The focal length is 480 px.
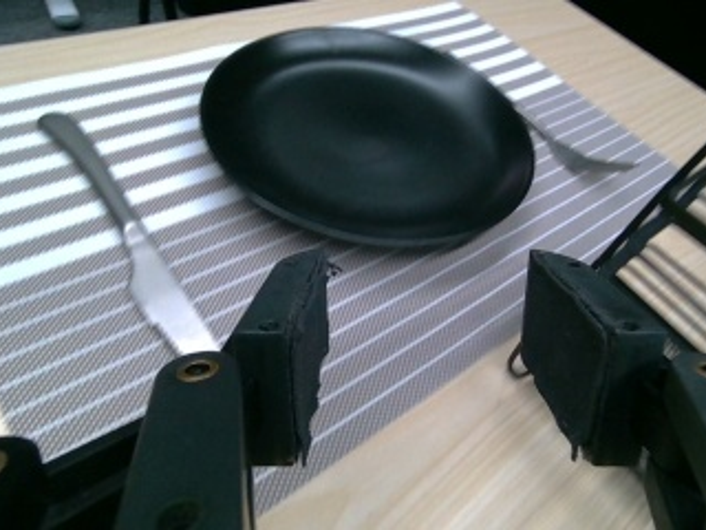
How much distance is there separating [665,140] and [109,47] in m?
0.436

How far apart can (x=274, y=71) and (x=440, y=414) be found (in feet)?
0.809

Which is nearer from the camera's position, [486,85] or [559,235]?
[559,235]

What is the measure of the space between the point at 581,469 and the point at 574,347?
0.167m

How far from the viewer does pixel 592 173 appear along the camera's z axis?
337 mm

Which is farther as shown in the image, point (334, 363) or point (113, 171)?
point (113, 171)

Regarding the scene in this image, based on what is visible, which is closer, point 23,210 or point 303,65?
point 23,210

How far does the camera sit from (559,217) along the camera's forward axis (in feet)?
1.000

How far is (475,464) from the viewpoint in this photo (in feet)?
0.674

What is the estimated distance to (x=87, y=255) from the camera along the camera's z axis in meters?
0.244

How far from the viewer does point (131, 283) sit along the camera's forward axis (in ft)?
0.774

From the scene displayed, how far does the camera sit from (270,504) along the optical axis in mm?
188

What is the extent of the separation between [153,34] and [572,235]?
1.096 feet

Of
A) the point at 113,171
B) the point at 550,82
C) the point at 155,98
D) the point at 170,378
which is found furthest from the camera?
the point at 550,82

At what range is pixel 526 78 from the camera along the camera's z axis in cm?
40.4

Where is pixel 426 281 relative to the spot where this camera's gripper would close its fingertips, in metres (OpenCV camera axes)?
(0.022, 0.003, 0.149)

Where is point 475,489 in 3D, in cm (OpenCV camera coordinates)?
(5.2, 9.5, 19.9)

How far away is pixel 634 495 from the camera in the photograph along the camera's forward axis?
0.671 feet

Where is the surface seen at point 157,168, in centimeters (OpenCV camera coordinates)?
(-11.2, -5.5, 28.4)

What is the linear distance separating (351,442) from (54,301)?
15.0 cm

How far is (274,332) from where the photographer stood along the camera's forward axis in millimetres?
73

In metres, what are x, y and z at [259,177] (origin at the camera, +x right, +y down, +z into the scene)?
(-0.052, -0.049, 0.271)

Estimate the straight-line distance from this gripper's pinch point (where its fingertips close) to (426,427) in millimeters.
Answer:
122

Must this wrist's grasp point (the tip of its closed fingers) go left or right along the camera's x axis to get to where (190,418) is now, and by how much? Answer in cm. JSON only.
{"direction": "left", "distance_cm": 3.9}

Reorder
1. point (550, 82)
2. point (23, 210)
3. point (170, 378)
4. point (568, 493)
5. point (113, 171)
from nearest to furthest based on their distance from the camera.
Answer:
point (170, 378)
point (568, 493)
point (23, 210)
point (113, 171)
point (550, 82)

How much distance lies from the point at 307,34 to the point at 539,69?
0.698 feet

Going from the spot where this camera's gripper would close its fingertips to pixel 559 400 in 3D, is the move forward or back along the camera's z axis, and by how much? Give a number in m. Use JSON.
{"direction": "back", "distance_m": 0.029}
